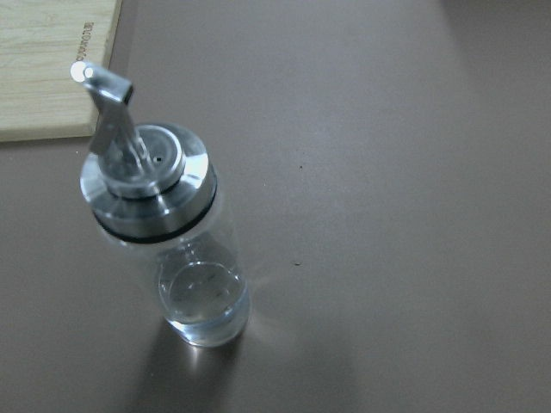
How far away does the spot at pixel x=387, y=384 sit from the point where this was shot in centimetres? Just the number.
26.8
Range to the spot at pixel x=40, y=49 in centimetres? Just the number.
42.4
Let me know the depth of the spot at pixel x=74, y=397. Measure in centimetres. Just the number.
26.4
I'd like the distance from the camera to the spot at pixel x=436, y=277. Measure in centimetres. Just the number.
30.7
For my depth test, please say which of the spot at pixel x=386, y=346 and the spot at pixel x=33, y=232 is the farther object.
spot at pixel x=33, y=232
